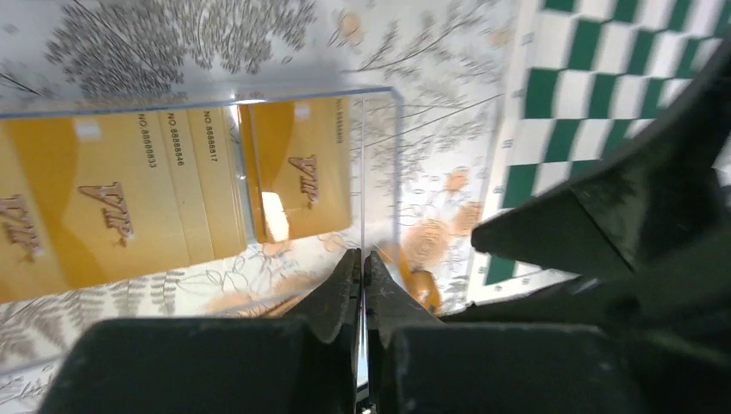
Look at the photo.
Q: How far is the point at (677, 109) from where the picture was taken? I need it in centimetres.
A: around 11.9 centimetres
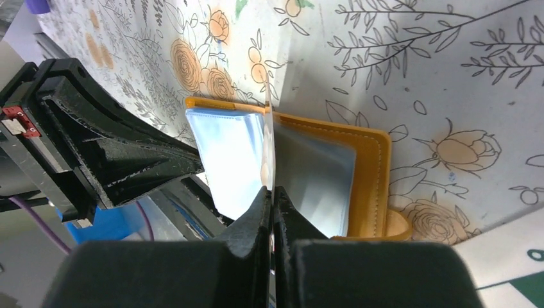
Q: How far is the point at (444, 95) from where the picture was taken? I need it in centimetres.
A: around 9.6 centimetres
